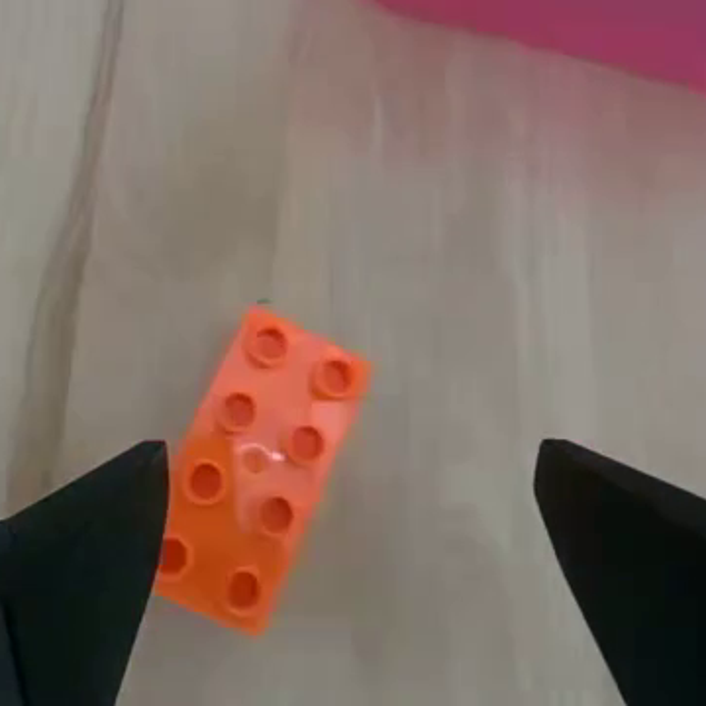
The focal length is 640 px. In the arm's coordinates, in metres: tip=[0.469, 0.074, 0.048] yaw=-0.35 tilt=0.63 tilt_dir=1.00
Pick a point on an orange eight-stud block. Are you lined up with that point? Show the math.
Orange eight-stud block: at (259, 467)
Going straight down, the gripper lands at: (324, 475)
Error right in the picture ≈ -0.013 m
Error up in the picture ≈ 0.002 m
Picture right, in the arm's axes = (cos(yaw), sin(yaw)) = (cos(-0.35), sin(-0.35)) = (0.939, -0.343)
Picture up, in the arm's axes = (-sin(yaw), cos(yaw)) = (0.343, 0.939)
Move = error right · picture right + error up · picture up = -0.013 · (0.939, -0.343) + 0.002 · (0.343, 0.939) = (-0.012, 0.006) m
Goal = tip + move = (0.469, 0.074) + (-0.012, 0.006) = (0.457, 0.080) m
Distance to move = √((-0.012)² + 0.006²) = 0.013 m
Lined up (within 0.02 m)? 0.013 < 0.02, so yes
